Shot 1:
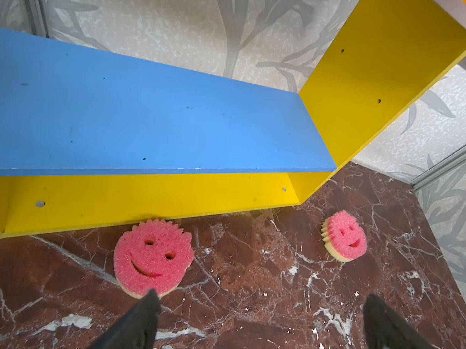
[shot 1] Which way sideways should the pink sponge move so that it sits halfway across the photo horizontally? right
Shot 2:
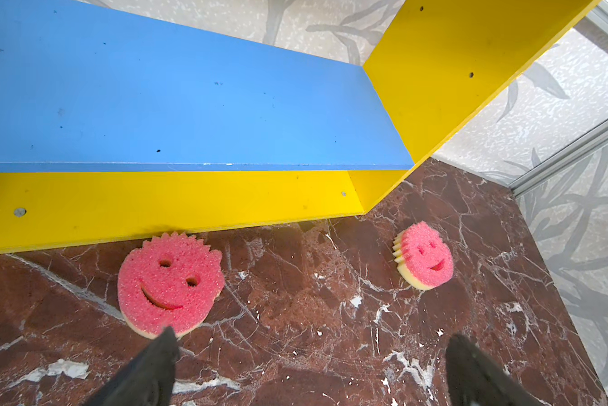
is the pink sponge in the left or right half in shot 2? left
